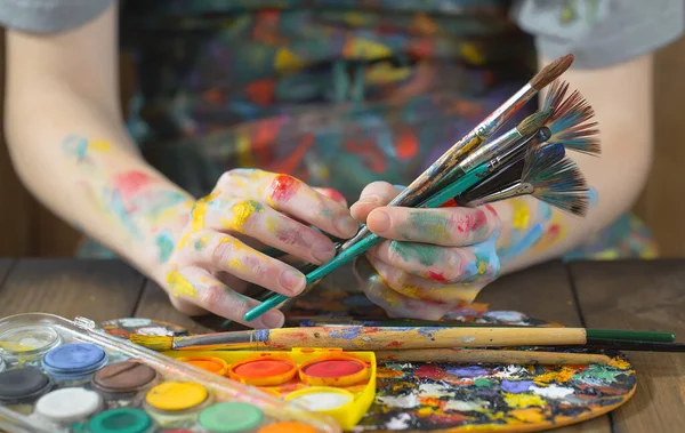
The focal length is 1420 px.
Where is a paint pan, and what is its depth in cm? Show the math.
Position in the image: (263, 370)
Opposite edges: (228, 373), (296, 369)
Size in pixels = √((296 − 228)² + (373 − 369)²) = 68 px
Real size ≈ 3.6 cm
Depth = focal length × real size ÷ size in pixels = 1420 × 3.6 ÷ 68 = 75.2 cm
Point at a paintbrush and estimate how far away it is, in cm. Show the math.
Position in the image: (389, 339)
Opposite edges: (134, 339), (659, 335)
Size in pixels = √((659 − 134)² + (339 − 335)²) = 525 px
Real size ≈ 28.7 cm
Depth = focal length × real size ÷ size in pixels = 1420 × 28.7 ÷ 525 = 77.6 cm
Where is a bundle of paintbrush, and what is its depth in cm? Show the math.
Position in the image: (498, 166)
Opposite edges: (244, 317), (590, 111)
Size in pixels = √((590 − 244)² + (317 − 111)²) = 403 px
Real size ≈ 22.0 cm
Depth = focal length × real size ÷ size in pixels = 1420 × 22.0 ÷ 403 = 77.5 cm
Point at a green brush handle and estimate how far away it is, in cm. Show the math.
Position in the image: (371, 240)
Opposite edges: (246, 320), (488, 167)
Size in pixels = √((488 − 246)² + (320 − 167)²) = 286 px
Real size ≈ 16.1 cm
Depth = focal length × real size ÷ size in pixels = 1420 × 16.1 ÷ 286 = 79.9 cm
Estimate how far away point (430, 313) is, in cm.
84.7
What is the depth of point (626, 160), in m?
1.059
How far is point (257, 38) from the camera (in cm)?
116.0
